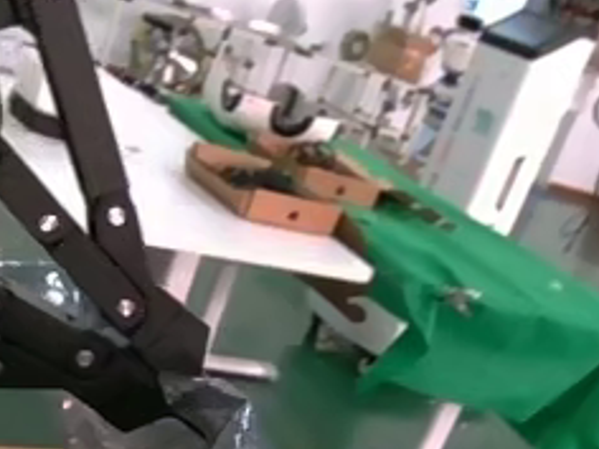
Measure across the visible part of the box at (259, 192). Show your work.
Physical size ≈ 29.0 cm
Edge pixels: (189, 150), (328, 234)
Size in the image = sqrt((328 - 189)^2 + (234 - 150)^2) = 162 px
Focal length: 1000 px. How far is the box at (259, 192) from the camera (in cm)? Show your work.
Depth = focal length * physical size / size in the image = 1000 * 29.0 / 162 = 179.0 cm
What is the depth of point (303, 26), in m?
6.201
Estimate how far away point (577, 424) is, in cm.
194.7
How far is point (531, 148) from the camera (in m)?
3.103
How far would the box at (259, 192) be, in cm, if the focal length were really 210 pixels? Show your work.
Depth = focal length * physical size / size in the image = 210 * 29.0 / 162 = 37.6 cm
